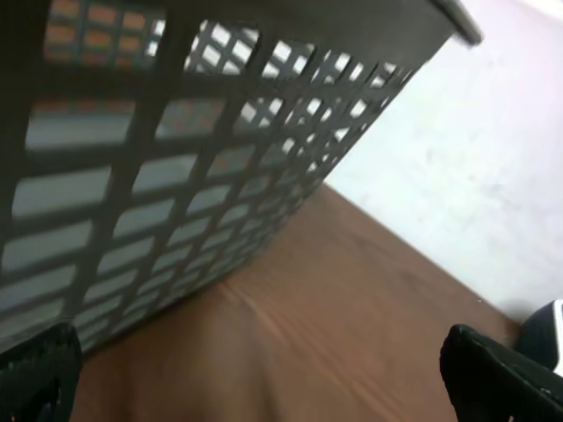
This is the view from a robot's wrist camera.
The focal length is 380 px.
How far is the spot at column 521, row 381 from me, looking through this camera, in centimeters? 7.0
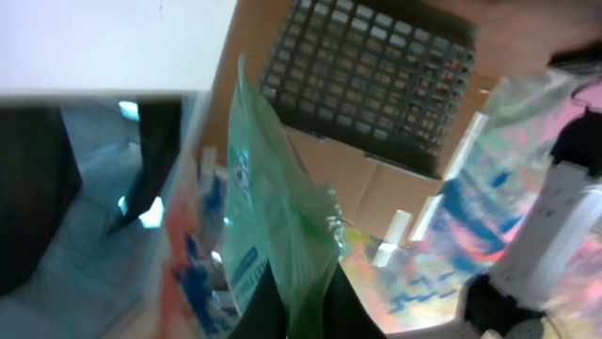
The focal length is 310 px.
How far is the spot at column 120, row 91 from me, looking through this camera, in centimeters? 63.6
